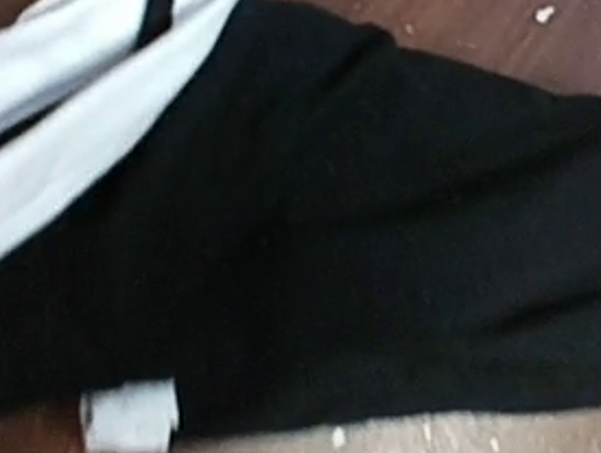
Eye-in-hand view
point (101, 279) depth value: 14.8 centimeters
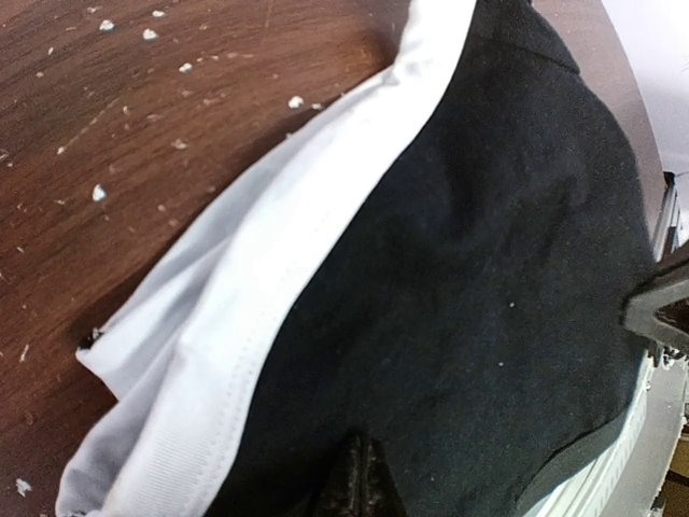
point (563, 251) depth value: 15.3 centimeters
